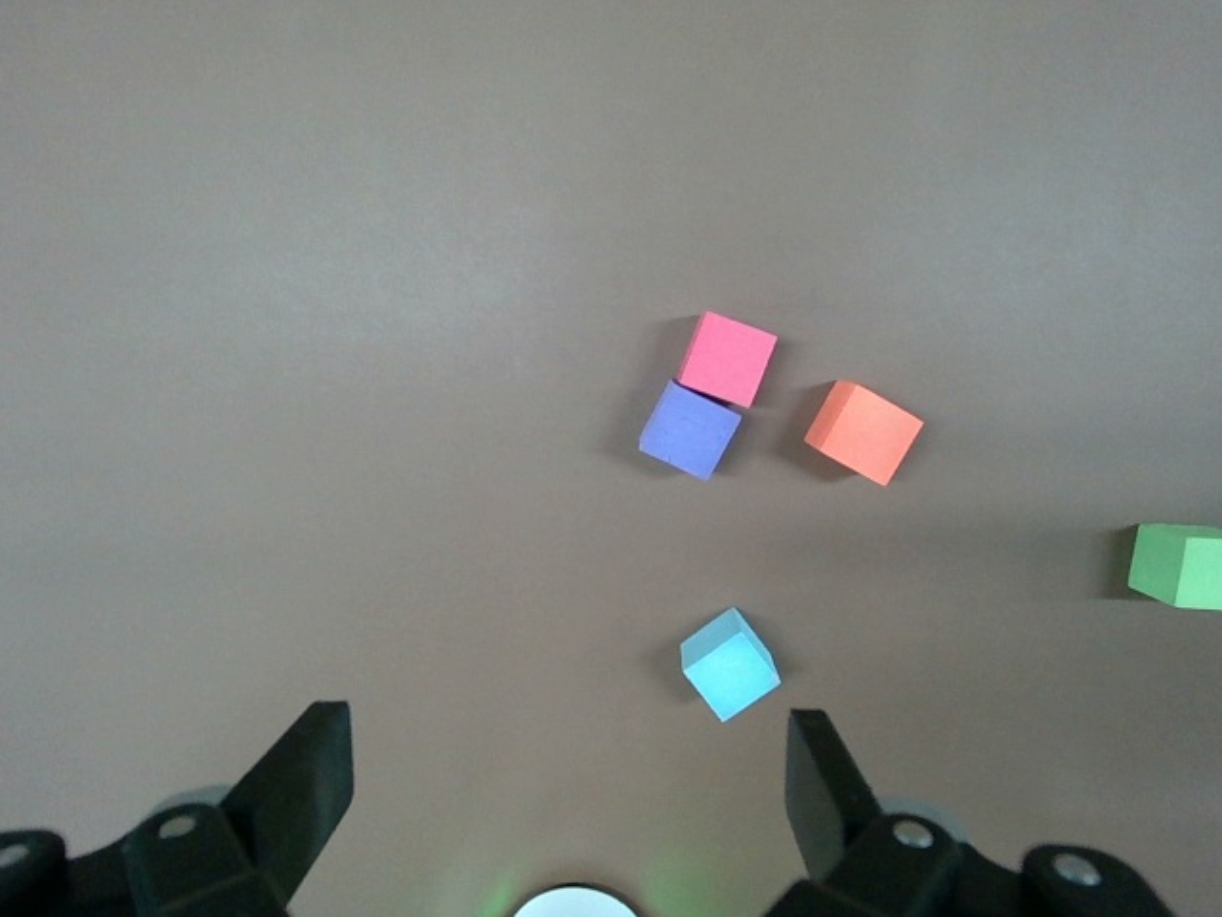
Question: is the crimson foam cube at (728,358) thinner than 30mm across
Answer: No.

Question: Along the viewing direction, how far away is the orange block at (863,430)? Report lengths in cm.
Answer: 58.5

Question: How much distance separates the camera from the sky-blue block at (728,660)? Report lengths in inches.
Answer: 24.6

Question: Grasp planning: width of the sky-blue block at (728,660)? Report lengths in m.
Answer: 0.067

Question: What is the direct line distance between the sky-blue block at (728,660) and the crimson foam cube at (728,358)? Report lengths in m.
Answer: 0.252

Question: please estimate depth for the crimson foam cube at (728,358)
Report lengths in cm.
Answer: 57.9

